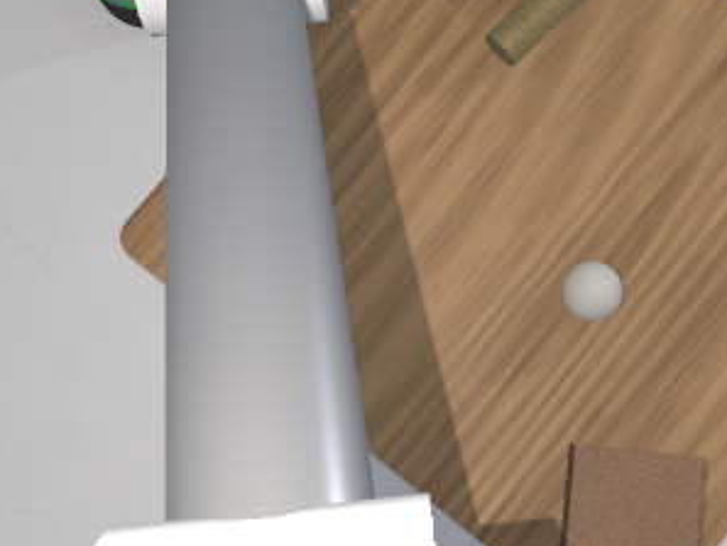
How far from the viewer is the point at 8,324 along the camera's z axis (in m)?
0.821

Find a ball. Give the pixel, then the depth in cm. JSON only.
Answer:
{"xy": [591, 290], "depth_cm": 77.0}

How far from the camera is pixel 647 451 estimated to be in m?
0.762

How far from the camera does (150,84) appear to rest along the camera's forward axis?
83.6 cm

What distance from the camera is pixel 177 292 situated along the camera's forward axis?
0.323 m

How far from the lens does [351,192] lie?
2.694 feet

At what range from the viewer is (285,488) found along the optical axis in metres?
0.266

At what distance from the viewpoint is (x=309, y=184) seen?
0.350 metres

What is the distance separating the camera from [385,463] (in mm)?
799
